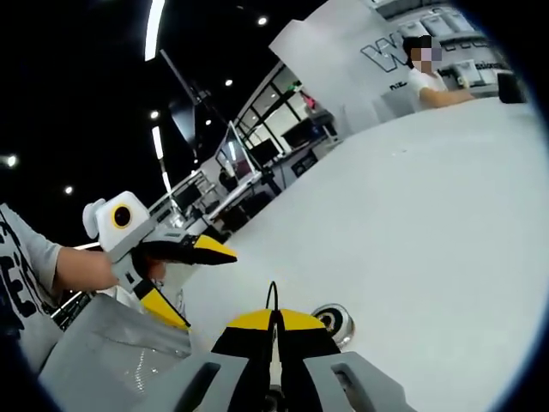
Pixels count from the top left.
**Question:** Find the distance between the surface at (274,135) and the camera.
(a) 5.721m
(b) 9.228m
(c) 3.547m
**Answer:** c

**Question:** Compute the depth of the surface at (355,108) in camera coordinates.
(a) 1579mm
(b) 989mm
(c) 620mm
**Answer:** a

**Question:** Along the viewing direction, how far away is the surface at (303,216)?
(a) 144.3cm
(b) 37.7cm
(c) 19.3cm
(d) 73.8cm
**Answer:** b

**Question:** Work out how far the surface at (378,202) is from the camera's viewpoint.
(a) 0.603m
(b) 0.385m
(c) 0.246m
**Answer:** c

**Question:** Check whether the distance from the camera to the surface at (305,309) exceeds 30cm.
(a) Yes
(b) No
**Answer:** b

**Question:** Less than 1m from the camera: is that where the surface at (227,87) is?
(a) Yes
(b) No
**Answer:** b

